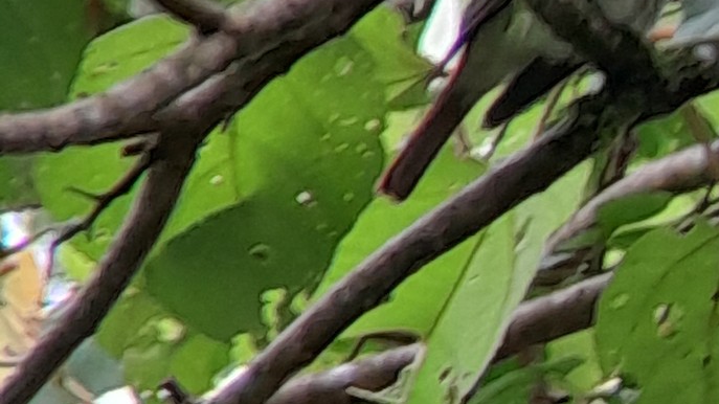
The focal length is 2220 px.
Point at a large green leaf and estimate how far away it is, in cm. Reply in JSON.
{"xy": [271, 195], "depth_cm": 75.9}
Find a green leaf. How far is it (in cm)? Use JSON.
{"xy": [439, 400], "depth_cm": 71.5}
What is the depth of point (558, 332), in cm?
87.9
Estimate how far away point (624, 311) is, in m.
0.746
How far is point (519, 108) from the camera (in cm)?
95.1
